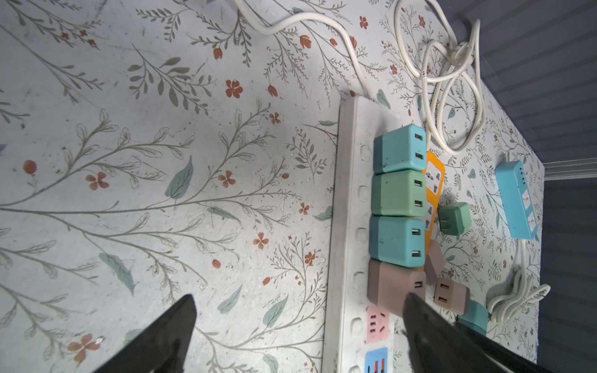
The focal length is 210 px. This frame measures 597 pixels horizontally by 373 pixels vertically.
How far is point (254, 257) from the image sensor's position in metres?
0.194

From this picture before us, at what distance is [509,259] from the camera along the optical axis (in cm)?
45.7

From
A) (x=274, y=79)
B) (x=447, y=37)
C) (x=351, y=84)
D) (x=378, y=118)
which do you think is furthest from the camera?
(x=447, y=37)

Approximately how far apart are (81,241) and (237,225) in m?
0.103

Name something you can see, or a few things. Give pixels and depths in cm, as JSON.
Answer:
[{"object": "strip", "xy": [352, 194], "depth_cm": 21.6}]

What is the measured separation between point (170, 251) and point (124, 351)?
0.110 metres

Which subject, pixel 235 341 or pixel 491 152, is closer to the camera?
pixel 235 341

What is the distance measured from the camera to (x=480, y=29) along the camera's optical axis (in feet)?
1.356

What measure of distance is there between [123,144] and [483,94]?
0.625 meters

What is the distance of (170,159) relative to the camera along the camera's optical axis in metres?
0.168

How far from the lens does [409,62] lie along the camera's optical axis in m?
0.319

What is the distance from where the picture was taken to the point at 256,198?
7.82 inches

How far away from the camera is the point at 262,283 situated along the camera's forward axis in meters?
0.196

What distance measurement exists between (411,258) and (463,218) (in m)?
0.212

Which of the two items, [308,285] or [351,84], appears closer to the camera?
[308,285]

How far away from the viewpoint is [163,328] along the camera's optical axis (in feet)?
0.243

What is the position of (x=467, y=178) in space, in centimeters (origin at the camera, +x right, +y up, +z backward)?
(31.9, 1.3, -39.3)

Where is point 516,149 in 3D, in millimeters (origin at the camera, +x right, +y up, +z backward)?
(539, 84, -516)
